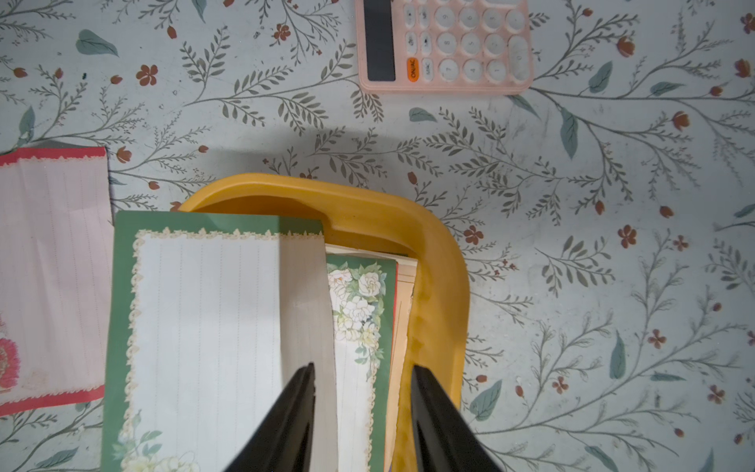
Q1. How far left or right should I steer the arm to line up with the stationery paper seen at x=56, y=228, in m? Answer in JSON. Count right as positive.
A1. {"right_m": -0.230}

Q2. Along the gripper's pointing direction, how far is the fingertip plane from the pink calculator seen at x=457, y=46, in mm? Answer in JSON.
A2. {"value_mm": 184}

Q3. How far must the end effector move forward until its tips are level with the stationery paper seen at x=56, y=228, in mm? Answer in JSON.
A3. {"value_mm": 110}

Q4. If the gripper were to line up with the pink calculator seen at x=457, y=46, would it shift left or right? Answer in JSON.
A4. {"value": "right"}

